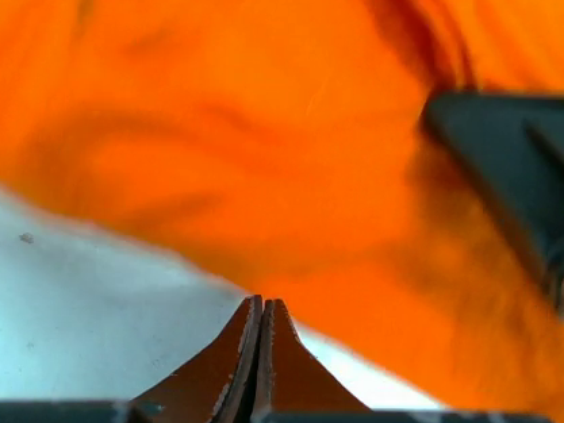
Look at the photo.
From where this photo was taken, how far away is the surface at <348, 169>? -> The camera is 184 millimetres from the surface at <348, 169>.
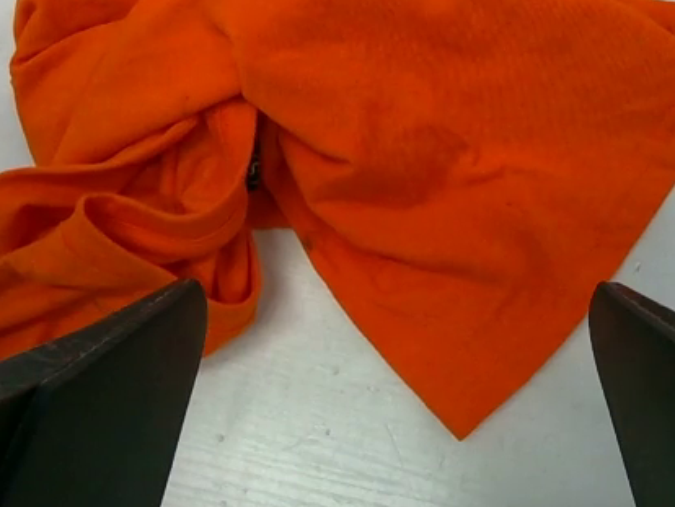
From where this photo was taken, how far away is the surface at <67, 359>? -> The camera is 101 millimetres from the surface at <67, 359>.
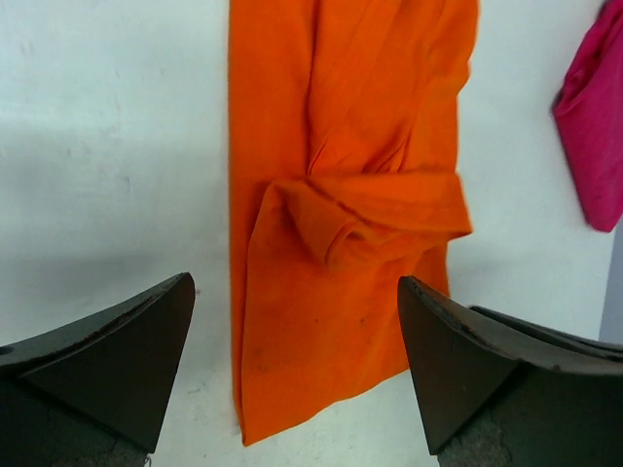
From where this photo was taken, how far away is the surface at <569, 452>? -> The camera is 56 millimetres from the surface at <569, 452>.
